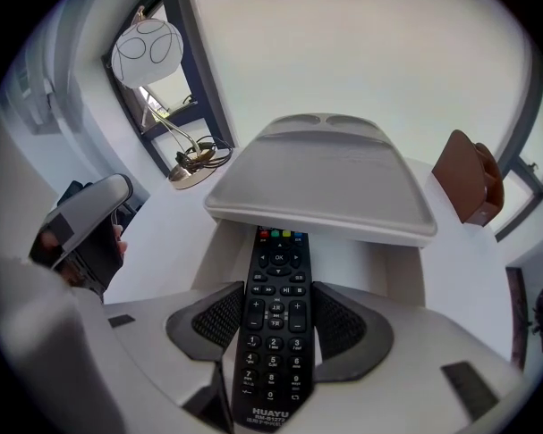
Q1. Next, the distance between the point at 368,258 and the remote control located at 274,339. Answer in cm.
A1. 11.7

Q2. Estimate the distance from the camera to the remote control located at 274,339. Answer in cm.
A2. 7.5

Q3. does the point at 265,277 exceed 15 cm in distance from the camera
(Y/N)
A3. N

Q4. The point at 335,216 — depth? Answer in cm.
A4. 8.1

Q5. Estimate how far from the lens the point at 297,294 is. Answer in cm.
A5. 9.5

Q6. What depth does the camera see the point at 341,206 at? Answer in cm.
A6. 8.7

